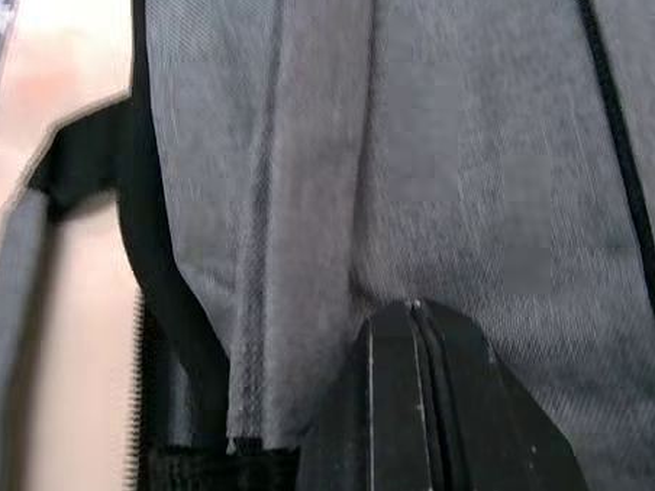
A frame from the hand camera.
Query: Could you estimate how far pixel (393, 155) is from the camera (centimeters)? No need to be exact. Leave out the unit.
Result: 10
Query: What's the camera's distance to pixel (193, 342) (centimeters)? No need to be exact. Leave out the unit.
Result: 10
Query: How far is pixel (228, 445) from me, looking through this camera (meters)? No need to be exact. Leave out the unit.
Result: 0.08
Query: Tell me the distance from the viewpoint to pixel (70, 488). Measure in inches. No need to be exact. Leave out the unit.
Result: 5
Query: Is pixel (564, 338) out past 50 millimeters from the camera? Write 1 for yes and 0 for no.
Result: 1
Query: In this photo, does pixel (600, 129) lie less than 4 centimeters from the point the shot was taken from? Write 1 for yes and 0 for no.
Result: 0
